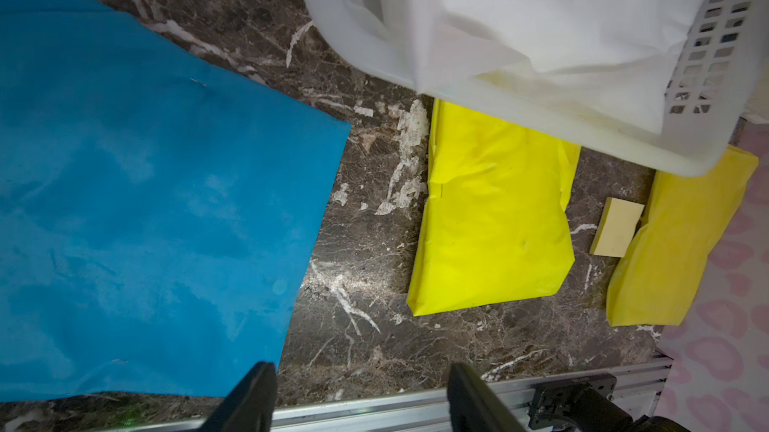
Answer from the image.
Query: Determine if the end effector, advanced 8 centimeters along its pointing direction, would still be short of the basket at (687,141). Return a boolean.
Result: true
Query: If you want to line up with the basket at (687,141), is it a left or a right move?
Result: right
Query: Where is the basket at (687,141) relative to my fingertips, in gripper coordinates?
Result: right 27.5 centimeters / up 3.4 centimeters / forward 17.8 centimeters
